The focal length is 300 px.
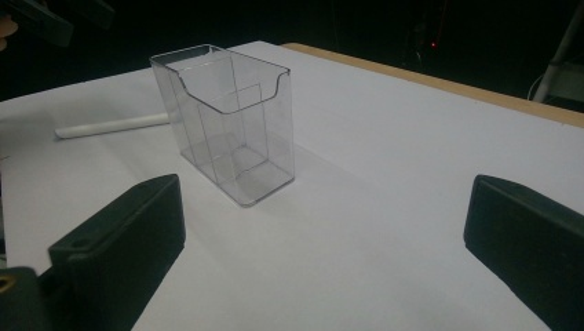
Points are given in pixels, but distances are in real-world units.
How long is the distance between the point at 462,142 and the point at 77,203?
384mm

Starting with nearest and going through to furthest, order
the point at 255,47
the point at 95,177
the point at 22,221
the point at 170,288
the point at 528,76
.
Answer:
the point at 170,288, the point at 22,221, the point at 95,177, the point at 255,47, the point at 528,76

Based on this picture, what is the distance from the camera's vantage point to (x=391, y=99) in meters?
0.42

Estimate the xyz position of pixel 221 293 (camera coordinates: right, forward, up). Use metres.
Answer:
(-0.044, 0.188, -0.080)

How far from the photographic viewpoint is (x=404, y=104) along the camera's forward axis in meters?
0.41

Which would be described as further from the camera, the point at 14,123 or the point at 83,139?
the point at 14,123

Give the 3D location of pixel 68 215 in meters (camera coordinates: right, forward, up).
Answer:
(-0.188, 0.250, -0.043)

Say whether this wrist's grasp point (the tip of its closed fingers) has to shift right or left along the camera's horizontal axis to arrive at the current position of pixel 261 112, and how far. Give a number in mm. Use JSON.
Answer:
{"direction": "left", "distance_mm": 31}

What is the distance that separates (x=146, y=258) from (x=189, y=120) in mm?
196

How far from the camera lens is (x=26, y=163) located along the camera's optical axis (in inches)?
12.52

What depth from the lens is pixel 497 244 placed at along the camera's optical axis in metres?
0.07

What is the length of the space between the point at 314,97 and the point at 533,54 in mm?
1726

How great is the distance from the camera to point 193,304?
182 mm

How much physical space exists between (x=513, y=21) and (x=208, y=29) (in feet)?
5.60

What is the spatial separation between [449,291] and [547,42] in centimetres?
187.1

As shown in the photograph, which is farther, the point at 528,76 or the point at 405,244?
the point at 528,76

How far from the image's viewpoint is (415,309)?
175 millimetres

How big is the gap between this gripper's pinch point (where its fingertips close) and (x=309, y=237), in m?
0.12

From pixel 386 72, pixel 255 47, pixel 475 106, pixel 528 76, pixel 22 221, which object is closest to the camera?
pixel 22 221

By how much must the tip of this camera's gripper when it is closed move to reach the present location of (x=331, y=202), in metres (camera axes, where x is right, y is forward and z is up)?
(0.025, 0.141, -0.025)

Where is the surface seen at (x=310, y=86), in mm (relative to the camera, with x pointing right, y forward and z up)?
(30, 476, 125)

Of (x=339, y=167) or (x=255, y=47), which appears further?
(x=255, y=47)

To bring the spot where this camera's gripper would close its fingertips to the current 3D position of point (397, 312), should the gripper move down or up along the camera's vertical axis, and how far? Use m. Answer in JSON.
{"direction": "down", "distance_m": 0.079}

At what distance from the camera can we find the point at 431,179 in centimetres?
27.4

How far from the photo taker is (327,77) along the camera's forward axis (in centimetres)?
50.4

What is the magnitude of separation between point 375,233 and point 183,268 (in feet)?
0.46

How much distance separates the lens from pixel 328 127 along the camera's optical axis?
361mm
